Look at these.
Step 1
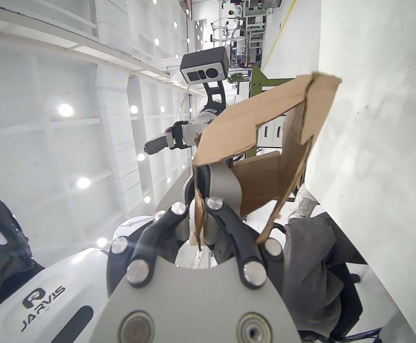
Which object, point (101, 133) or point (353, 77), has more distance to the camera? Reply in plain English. I'd go with point (101, 133).
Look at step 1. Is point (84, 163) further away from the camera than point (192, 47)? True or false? False
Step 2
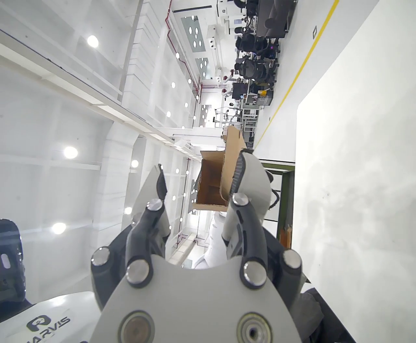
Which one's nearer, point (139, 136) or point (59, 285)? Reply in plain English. Point (59, 285) is closer to the camera.
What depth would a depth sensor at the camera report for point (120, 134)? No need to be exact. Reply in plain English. Maybe 4.4 m.
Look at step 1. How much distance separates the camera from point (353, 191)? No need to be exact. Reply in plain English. It's 0.3 m away.
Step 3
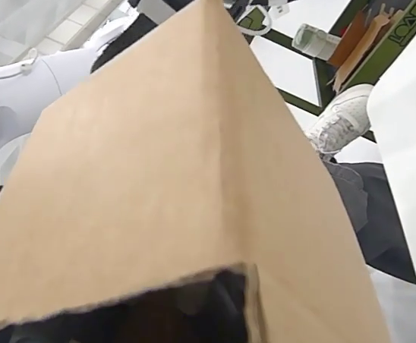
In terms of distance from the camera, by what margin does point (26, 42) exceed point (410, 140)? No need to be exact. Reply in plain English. 4.2 m farther.
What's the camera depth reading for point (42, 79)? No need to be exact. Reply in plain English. About 0.4 m from the camera.
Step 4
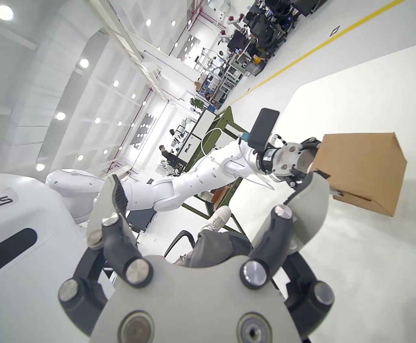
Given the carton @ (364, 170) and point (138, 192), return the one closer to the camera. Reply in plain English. The carton @ (364, 170) is closer to the camera.
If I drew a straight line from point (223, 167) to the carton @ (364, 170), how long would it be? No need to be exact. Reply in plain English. About 0.3 m.
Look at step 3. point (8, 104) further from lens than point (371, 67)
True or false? False
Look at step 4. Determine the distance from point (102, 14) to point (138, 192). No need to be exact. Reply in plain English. Approximately 4.8 m.
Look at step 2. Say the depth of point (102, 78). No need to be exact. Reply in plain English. It's 3.8 m away.
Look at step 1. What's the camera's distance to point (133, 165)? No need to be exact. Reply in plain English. Estimated at 4.4 m.
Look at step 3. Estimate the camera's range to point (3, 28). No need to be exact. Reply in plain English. The camera is 4.3 m from point (3, 28).
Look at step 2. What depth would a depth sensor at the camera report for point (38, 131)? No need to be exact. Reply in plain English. Somewhere near 2.8 m.
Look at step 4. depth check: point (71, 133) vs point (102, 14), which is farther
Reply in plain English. Looks like point (71, 133).
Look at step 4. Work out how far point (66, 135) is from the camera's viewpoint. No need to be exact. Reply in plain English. 3.8 m.
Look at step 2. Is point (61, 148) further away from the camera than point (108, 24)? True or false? False
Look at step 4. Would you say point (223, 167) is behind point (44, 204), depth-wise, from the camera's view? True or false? True
